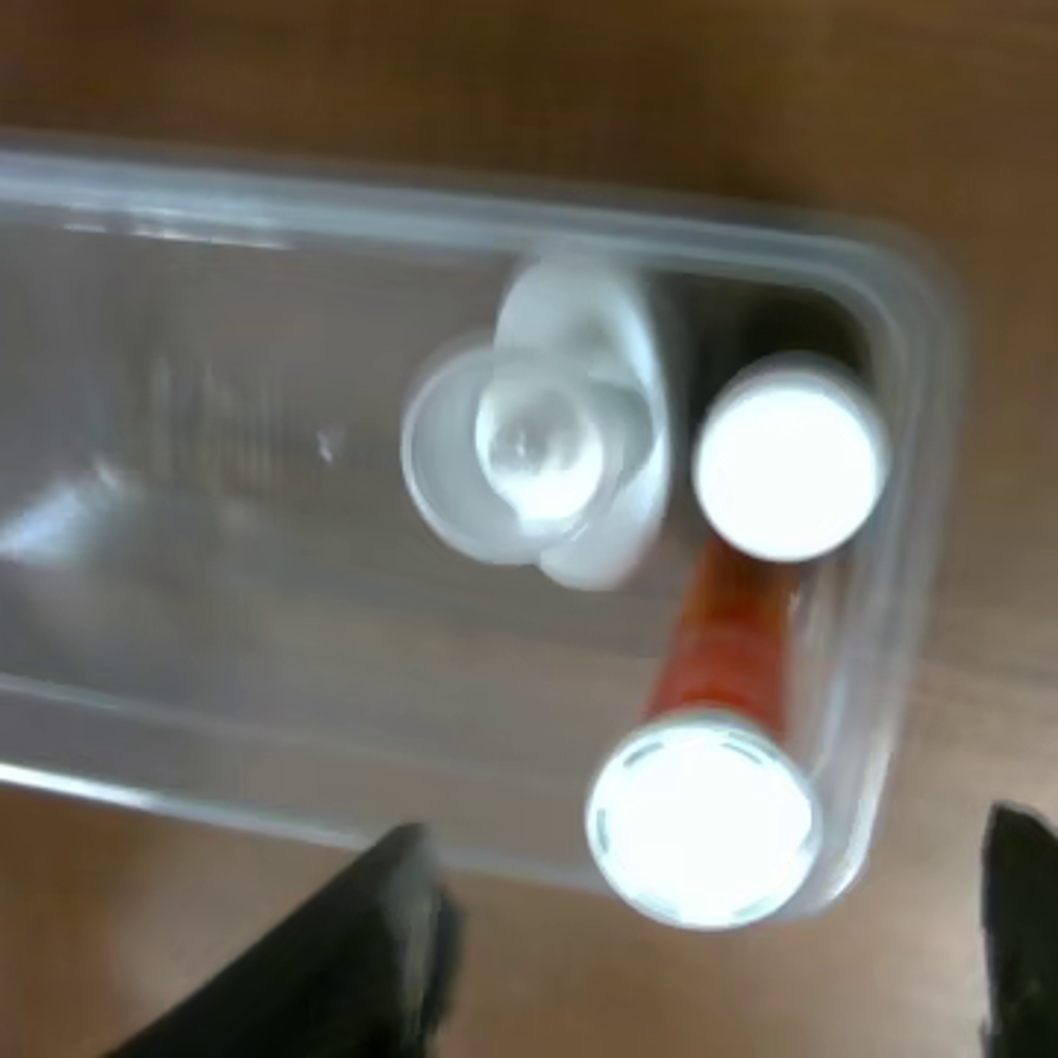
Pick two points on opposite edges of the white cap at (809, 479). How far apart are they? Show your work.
Physical span ≈ 3.3 cm
Edges: (723, 393), (858, 528)
Span in pixels = √((858 - 723)² + (528 - 393)²) = 191 px
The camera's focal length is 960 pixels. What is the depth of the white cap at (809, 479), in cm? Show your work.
Distance from the camera = focal length · physical span / span in pixels = 960 · 3.3 / 191 = 16.6 cm
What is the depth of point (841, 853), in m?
0.297
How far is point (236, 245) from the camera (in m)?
0.278
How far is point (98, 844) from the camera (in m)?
0.339
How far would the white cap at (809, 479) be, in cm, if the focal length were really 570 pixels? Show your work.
Distance from the camera = focal length · physical span / span in pixels = 570 · 3.3 / 191 = 9.8 cm
